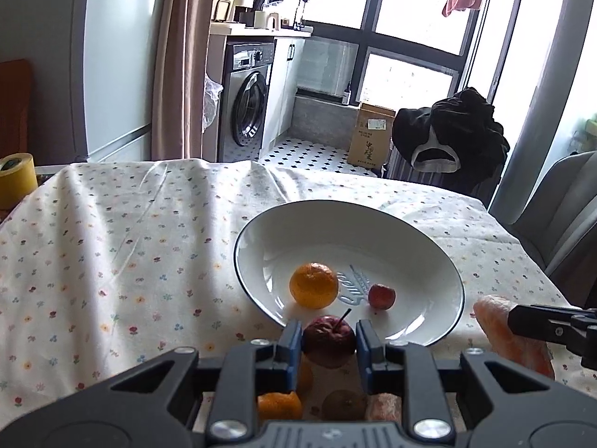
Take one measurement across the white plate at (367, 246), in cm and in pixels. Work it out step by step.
Physical size ≈ 20.7 cm
Opposite edges: (234, 252), (462, 285)
Size in the image = √((462 - 234)² + (285 - 252)²) = 230 px
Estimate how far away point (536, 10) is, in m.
1.20
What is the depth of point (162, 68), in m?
0.95
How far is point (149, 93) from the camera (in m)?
0.97
